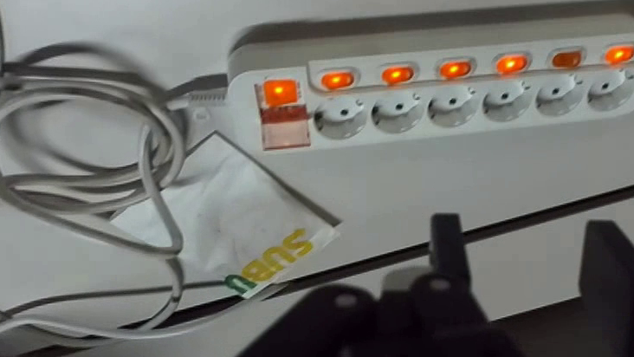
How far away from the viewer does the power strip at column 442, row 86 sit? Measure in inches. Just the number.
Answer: 17.7
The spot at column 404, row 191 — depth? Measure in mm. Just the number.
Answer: 572
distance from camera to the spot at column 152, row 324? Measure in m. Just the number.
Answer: 0.642
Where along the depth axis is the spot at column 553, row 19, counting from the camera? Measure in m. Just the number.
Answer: 0.459
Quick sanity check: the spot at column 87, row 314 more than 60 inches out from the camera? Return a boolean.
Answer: False
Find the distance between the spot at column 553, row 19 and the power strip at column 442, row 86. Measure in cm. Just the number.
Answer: 10.2
